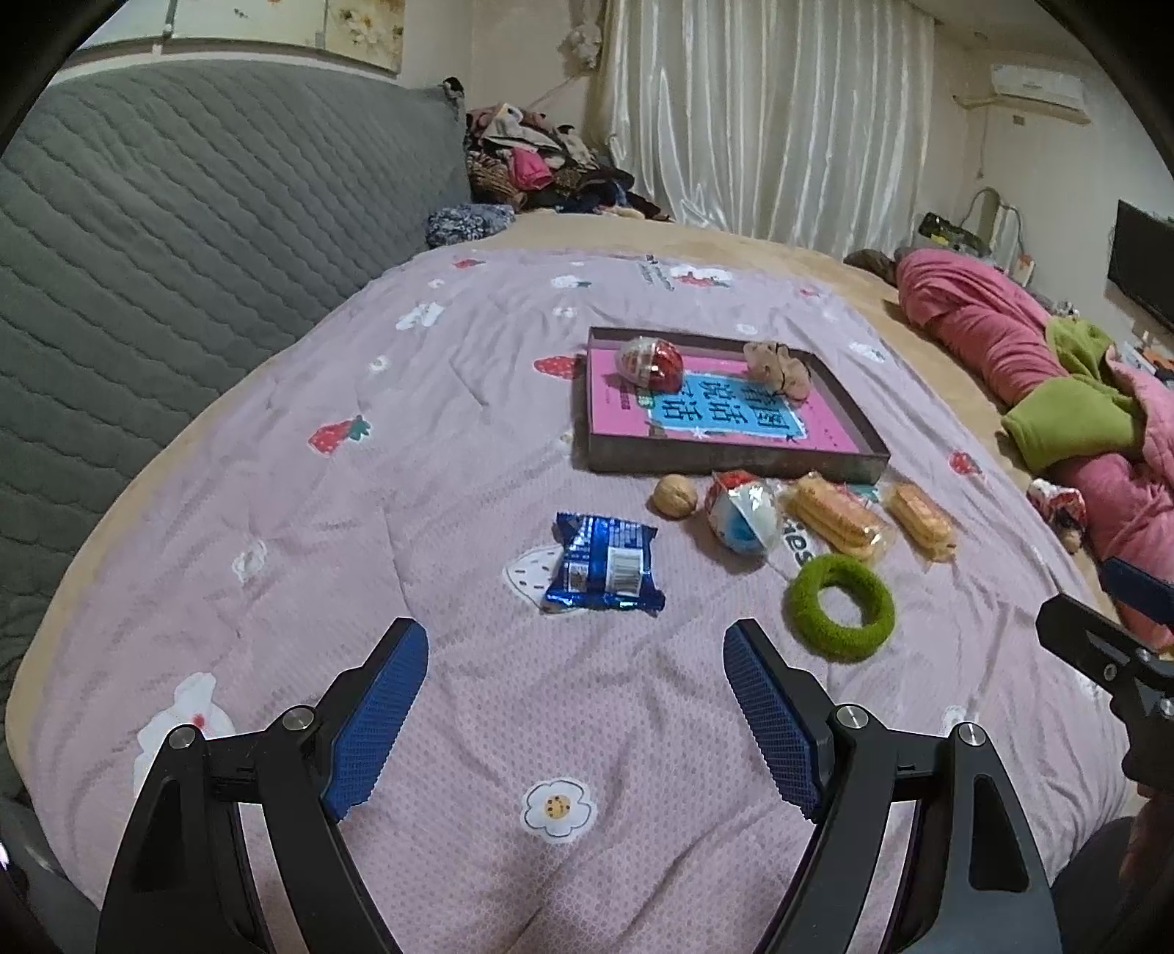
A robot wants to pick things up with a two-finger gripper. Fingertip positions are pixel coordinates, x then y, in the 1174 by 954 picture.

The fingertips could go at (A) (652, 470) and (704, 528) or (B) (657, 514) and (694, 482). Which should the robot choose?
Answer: B

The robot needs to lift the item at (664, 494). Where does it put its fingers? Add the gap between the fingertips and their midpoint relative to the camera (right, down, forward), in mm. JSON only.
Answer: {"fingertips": [[651, 509], [702, 489]], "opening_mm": 56, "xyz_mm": [77, -3, 348]}

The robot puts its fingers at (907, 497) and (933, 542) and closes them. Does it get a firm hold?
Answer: No

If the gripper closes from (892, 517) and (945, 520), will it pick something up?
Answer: Yes

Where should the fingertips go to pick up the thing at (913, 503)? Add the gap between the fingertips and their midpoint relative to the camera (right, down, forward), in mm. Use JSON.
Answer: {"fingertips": [[893, 486], [943, 556]], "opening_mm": 90, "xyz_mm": [306, 15, 328]}

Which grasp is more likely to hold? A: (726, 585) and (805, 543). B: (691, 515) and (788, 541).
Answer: B

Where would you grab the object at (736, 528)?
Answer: [[694, 498], [786, 552]]

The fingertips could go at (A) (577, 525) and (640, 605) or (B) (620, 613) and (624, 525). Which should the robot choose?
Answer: B

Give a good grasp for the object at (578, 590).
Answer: [[552, 546], [661, 569]]

